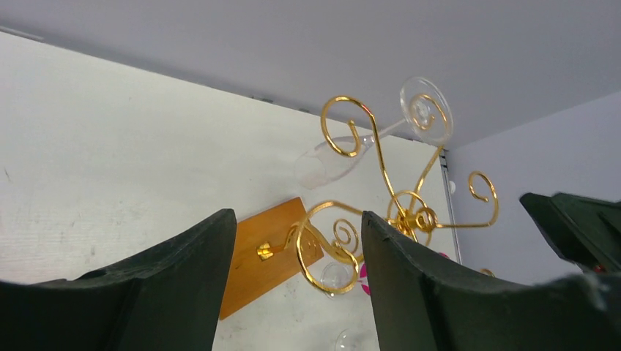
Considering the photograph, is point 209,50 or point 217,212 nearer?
point 217,212

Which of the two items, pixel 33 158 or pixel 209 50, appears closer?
pixel 33 158

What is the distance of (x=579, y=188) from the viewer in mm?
706

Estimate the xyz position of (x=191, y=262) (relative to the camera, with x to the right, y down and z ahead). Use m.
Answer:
(-0.035, 0.025, 0.094)

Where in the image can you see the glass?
[333, 159]

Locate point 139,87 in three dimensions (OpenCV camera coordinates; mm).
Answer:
(-263, -143, 488)

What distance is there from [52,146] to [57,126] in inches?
1.12

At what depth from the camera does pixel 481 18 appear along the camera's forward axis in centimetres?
44.8

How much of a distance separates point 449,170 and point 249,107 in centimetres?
66.5

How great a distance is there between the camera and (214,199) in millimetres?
513

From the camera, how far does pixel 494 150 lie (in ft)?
2.835

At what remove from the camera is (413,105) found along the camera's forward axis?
294 mm

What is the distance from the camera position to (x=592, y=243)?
26.3cm

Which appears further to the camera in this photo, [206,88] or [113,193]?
[206,88]

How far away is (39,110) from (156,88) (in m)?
0.154

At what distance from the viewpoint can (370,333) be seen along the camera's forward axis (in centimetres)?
62.1

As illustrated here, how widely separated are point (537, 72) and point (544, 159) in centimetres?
27.8

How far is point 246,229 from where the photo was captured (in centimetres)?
50.9
